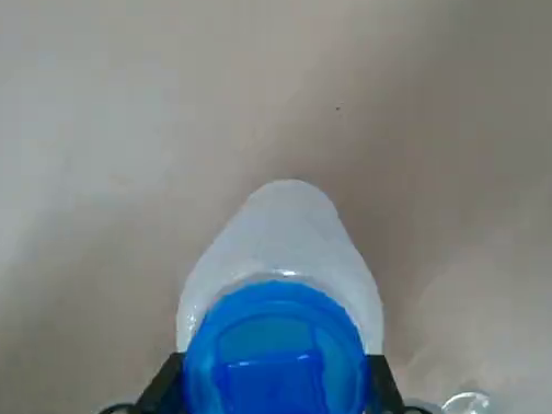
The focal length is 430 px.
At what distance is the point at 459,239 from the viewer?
0.396 metres

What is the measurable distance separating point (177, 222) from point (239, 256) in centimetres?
24.1

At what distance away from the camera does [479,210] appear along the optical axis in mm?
392

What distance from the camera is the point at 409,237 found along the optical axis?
399mm

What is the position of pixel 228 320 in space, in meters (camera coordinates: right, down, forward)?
(-0.016, 0.038, 0.139)

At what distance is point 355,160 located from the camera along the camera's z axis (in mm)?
393

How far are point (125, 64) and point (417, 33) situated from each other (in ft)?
0.854

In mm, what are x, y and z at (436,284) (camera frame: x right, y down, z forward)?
(157, 76, 403)

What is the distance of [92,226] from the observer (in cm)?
41.3

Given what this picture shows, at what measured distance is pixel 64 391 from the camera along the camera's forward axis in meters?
0.437

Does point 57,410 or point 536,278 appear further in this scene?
point 57,410

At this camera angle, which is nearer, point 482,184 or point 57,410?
point 482,184

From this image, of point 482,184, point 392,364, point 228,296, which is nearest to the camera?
point 228,296

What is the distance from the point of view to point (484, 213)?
1.286 ft

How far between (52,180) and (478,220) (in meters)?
0.403

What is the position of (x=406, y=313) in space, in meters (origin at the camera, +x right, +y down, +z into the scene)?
(0.130, 0.106, 0.408)

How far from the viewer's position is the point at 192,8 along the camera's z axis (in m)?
0.384

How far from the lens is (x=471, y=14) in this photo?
14.63 inches

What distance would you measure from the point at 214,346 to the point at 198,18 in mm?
328

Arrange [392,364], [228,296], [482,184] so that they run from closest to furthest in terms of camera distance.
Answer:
[228,296] → [482,184] → [392,364]

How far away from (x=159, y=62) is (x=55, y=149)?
125 millimetres

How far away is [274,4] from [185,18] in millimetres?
78

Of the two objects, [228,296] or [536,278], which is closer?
[228,296]
